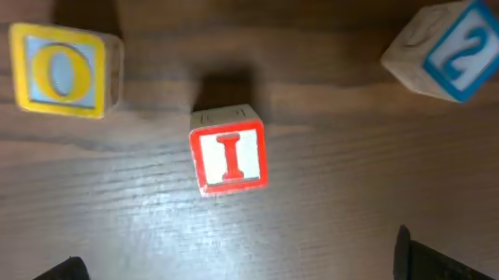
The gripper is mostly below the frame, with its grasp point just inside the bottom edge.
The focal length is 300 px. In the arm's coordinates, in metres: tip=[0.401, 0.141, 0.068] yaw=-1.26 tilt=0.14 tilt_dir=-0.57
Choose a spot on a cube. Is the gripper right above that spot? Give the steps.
Cube: at (453, 46)
Where the gripper would land: (220, 186)
Error right in the image ≈ 0.090 m
Error up in the image ≈ 0.070 m
Image right, in the arm's axes = (cos(yaw), sin(yaw)) = (cos(-1.26), sin(-1.26)) = (0.306, -0.952)
Image up, in the arm's axes = (-sin(yaw), cos(yaw)) = (0.952, 0.306)
Move = error right × image right + error up × image up = 0.090 × (0.306, -0.952) + 0.070 × (0.952, 0.306) = (0.094, -0.064) m
Target = tip + move = (0.401, 0.141) + (0.094, -0.064) = (0.495, 0.077) m
Distance to move = √(0.094² + (-0.064)²) = 0.114 m
Lined up (within 0.02 m)? 0.114 ≥ 0.02, so no
